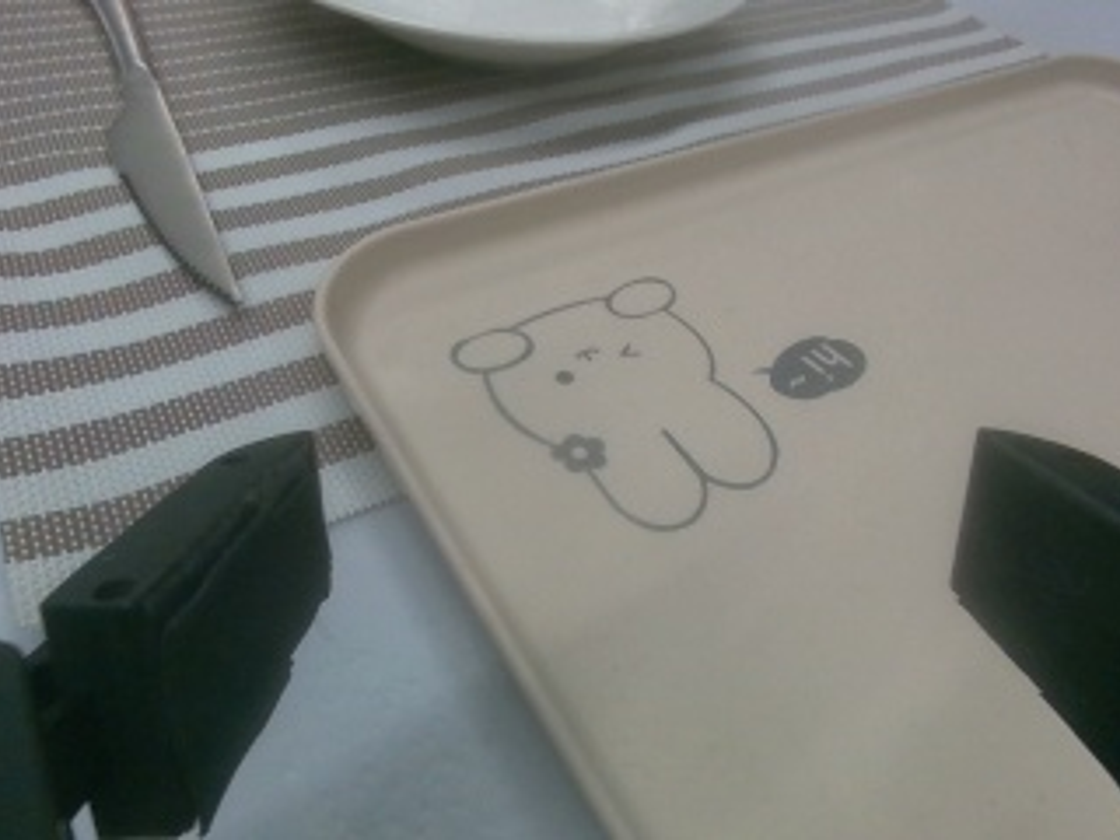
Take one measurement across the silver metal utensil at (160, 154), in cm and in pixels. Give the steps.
True span ≈ 2.0 cm
Edges: (121, 170), (183, 145)
Span in pixels = √((183 - 121)² + (170 - 145)²) = 67 px
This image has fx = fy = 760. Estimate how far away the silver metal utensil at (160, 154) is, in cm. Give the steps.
Depth = focal length · true span / span in pixels = 760 · 2.0 / 67 = 22.7 cm
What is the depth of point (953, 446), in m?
0.191
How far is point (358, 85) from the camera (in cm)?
27.4
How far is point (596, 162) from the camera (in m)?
0.258
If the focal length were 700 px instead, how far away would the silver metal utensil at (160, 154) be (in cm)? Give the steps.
Depth = focal length · true span / span in pixels = 700 · 2.0 / 67 = 20.9 cm
